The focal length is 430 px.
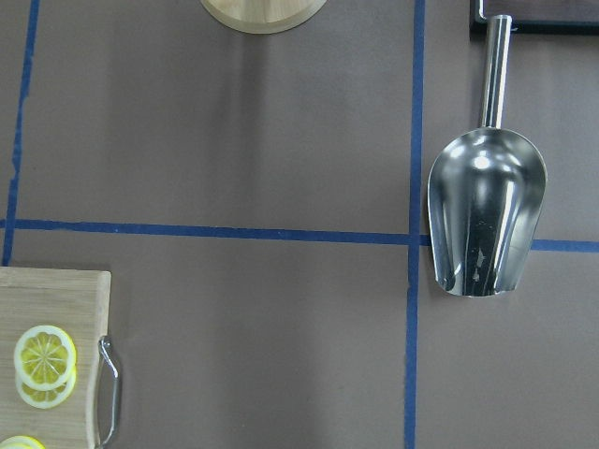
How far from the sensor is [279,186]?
0.419m

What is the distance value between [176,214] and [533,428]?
383mm

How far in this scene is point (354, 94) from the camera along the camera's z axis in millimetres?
421

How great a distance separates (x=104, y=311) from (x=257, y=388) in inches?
6.41

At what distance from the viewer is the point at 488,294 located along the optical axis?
0.380m

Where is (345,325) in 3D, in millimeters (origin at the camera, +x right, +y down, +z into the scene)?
(42, 95, 403)

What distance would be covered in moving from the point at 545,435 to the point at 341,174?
297mm

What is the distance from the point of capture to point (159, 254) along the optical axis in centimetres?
42.2

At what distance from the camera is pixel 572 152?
1.316ft

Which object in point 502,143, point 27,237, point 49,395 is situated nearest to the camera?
point 502,143

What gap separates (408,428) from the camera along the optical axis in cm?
39.1

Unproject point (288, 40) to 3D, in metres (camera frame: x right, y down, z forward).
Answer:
(-0.012, -0.182, 0.431)

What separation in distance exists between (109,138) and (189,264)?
0.152m

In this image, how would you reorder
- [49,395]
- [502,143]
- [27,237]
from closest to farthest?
[502,143]
[49,395]
[27,237]

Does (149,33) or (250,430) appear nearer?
(250,430)

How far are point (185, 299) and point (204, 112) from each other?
0.185m

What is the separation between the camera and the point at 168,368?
16.21 inches

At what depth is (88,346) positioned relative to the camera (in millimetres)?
402

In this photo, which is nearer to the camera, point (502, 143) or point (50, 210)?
point (502, 143)

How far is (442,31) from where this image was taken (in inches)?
16.54

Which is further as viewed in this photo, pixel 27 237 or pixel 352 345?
pixel 27 237

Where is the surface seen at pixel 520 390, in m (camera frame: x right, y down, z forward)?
(0.197, 0.150, 0.387)

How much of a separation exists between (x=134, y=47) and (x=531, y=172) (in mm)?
397
